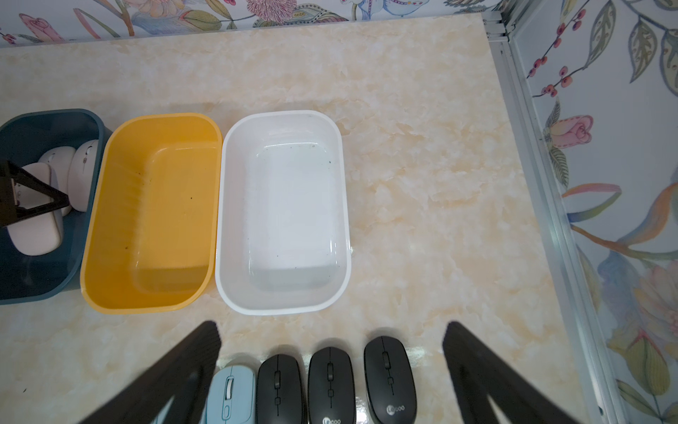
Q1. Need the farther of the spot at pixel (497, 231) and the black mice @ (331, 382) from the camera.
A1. The spot at pixel (497, 231) is the more distant one.

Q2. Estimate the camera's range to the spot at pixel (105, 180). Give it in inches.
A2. That's 12.5 inches.

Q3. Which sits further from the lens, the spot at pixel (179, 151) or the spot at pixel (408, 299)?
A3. The spot at pixel (179, 151) is further.

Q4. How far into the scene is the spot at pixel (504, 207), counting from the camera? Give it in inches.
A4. 14.2 inches, roughly.

